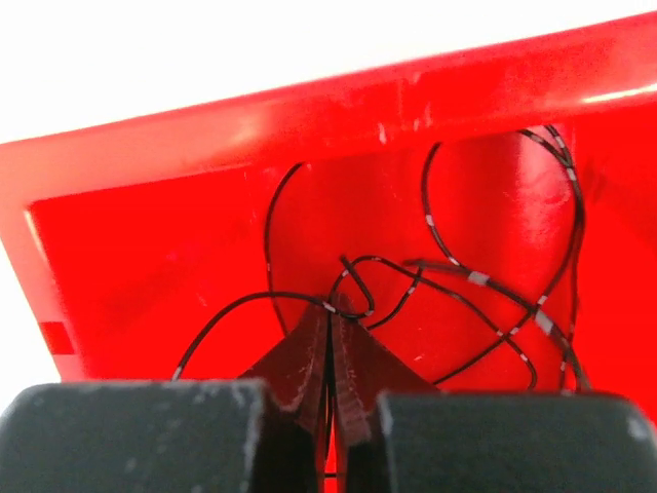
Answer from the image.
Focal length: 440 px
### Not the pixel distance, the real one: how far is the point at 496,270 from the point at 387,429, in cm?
14.2 cm

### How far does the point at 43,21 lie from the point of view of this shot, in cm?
15.2 cm.

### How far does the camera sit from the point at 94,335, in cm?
I'd say 10.2 cm.

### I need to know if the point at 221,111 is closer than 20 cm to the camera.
Yes.

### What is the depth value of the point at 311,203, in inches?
About 6.3 in.

